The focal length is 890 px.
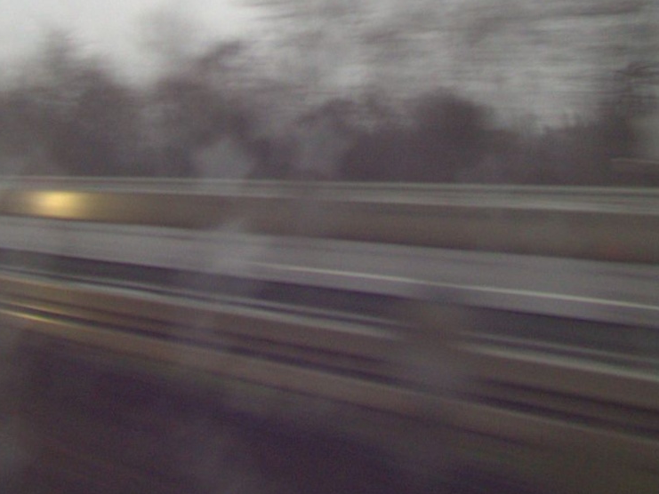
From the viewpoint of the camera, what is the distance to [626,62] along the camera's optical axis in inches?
799

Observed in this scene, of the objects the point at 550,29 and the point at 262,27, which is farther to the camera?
the point at 262,27

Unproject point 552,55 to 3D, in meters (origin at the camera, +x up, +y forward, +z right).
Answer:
(4.55, 21.52, 5.43)

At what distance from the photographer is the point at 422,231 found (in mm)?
3682

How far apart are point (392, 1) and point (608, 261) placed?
23.4 m

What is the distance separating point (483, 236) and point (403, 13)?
2174 centimetres

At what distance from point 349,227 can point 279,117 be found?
22.7m

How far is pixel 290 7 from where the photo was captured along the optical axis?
2477 cm

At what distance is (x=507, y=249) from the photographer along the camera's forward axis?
344 centimetres

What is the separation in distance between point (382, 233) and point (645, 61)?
18.1m

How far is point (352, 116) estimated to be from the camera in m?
25.1

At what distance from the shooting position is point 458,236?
3.59m

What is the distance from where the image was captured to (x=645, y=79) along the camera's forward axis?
20.1m

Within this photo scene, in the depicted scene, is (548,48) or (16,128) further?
(16,128)

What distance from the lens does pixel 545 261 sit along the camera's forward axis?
3396mm

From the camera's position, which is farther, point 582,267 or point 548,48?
point 548,48

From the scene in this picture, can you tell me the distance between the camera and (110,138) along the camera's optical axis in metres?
31.2

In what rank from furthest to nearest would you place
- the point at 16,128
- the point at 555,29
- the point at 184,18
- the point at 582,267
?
the point at 184,18 → the point at 16,128 → the point at 555,29 → the point at 582,267

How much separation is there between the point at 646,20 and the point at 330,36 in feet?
30.1

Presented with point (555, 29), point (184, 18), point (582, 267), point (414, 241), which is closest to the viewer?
point (582, 267)

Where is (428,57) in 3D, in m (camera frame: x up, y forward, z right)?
(5.05, 24.07, 2.71)

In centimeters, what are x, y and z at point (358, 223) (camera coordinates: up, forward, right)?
(10, 385, 12)

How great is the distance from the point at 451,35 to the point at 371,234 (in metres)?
21.4
